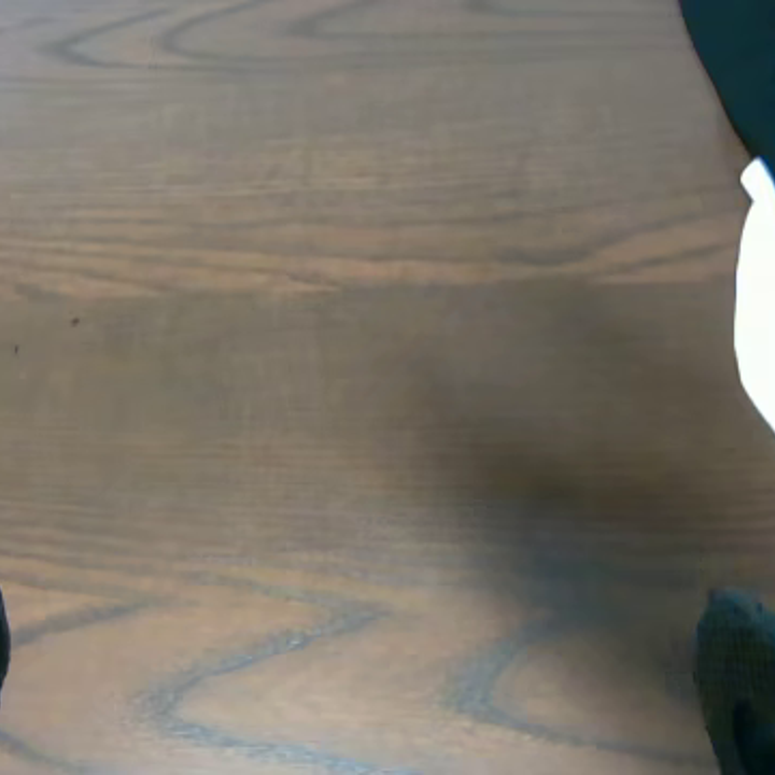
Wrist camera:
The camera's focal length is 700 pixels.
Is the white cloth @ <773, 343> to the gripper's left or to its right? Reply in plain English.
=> With respect to the fingers, the white cloth @ <773, 343> is located on the right.
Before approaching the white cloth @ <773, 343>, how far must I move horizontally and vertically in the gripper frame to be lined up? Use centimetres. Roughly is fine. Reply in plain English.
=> The sideways and vertical offset from the gripper's axis to the white cloth @ <773, 343> is 21 cm right and 5 cm down.
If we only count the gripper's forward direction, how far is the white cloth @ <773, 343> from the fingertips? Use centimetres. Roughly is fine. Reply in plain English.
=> Ignoring sideways offset, the white cloth @ <773, 343> is ahead of the fingertips along the gripper's pointing direction by 26 cm.
